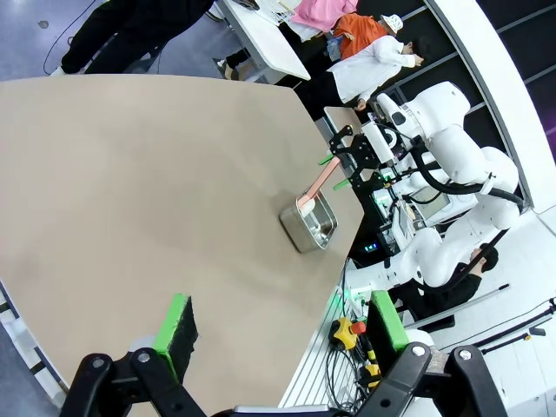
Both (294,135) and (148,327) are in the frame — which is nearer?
(148,327)

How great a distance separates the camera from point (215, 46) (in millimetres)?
3036

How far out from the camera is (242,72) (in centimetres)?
315.6

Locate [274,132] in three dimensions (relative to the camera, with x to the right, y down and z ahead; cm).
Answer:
(-0.6, -22.8, 86.8)

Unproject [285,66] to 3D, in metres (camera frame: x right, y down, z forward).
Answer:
(0.039, -0.691, 1.374)

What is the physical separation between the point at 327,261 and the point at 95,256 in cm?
58.7

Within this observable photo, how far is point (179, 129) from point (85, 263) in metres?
0.308

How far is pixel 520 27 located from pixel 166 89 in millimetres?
5131

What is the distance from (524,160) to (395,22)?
111.61 inches

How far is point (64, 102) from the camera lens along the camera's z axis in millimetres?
346

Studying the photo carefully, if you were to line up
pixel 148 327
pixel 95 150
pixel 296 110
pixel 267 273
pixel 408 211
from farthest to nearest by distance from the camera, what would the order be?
pixel 408 211
pixel 296 110
pixel 267 273
pixel 95 150
pixel 148 327

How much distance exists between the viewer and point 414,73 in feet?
13.948

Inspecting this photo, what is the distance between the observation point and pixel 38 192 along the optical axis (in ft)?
0.921

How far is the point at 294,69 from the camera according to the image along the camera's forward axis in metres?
1.494

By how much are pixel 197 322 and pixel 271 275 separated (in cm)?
20.5

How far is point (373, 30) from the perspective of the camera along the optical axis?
2.780m

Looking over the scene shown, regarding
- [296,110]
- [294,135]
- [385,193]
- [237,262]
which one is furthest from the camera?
[385,193]

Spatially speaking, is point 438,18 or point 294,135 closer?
point 294,135

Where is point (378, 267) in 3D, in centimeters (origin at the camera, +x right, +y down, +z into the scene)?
(38.2, 20.2, 113.7)

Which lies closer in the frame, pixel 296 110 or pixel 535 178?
pixel 296 110

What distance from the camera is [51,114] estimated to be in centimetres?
32.3

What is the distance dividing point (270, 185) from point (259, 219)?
0.410 ft

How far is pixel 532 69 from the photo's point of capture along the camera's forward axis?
312.2 cm
